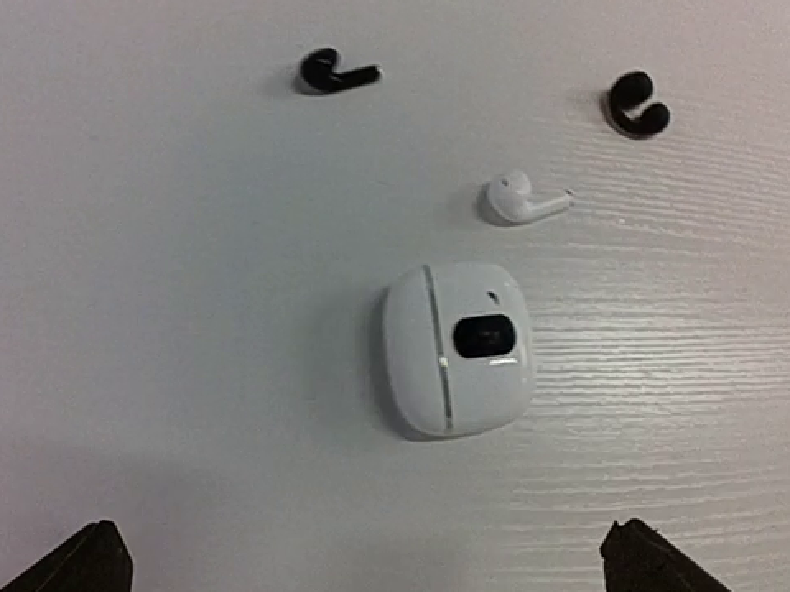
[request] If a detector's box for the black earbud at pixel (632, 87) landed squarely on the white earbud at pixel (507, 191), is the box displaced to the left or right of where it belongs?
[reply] Left.
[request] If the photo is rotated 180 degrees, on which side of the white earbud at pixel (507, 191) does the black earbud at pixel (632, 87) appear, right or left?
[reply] Left.
